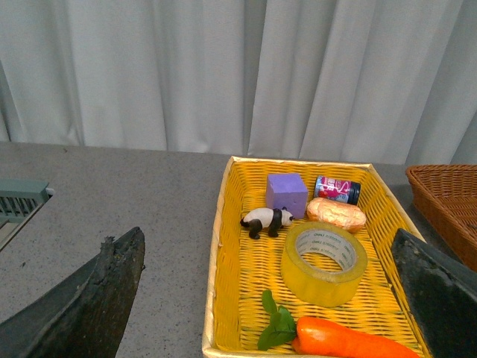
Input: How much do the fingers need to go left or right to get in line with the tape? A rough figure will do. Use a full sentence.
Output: With respect to the gripper tips, the lateral displacement of the tape is 91 mm to the right.
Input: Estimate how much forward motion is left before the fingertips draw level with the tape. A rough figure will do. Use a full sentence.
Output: To be level with the tape, the gripper must still advance 175 mm.
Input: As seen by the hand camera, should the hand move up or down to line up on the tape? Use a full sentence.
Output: To line up on the tape, the camera view shows the gripper should go down.
